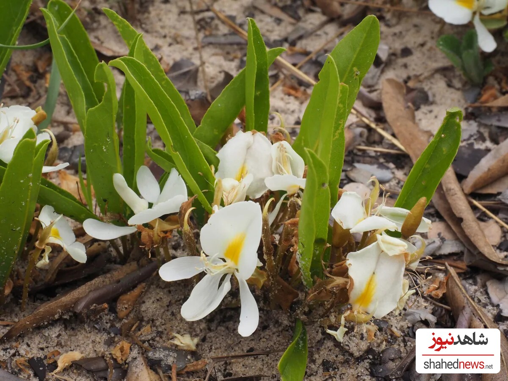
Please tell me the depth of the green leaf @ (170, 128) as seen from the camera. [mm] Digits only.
348
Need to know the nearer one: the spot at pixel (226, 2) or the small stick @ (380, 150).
small stick @ (380, 150)
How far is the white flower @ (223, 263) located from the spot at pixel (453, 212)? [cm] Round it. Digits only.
17
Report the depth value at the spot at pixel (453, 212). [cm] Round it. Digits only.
44
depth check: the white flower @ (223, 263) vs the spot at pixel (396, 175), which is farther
spot at pixel (396, 175)
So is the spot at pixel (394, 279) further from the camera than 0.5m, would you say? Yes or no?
No
